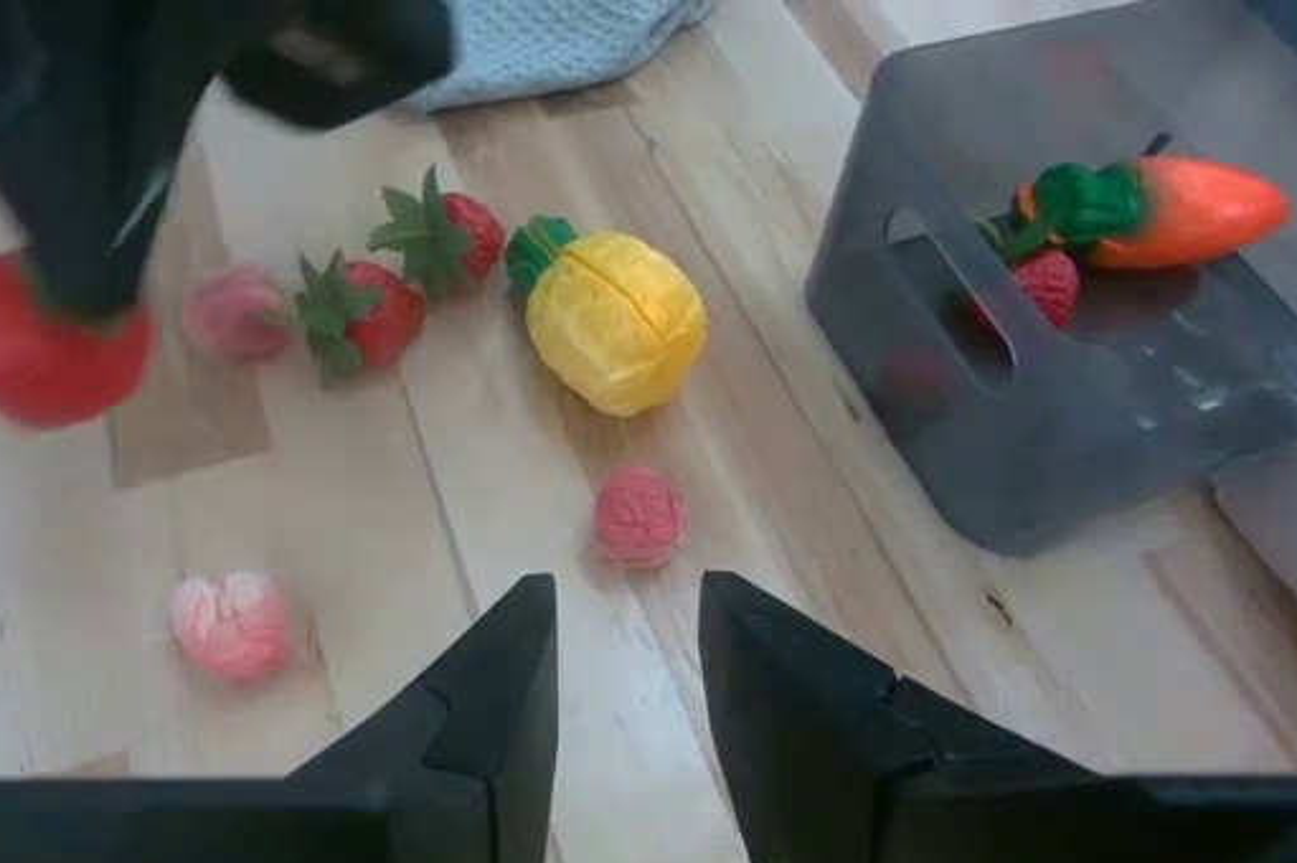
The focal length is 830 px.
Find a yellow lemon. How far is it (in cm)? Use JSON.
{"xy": [615, 321], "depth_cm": 23.2}
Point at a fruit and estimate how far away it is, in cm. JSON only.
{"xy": [39, 354], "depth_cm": 15.7}
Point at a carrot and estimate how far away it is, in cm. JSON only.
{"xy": [1158, 196], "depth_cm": 28.1}
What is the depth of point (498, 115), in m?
0.327
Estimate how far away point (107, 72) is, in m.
0.148
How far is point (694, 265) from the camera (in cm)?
29.9
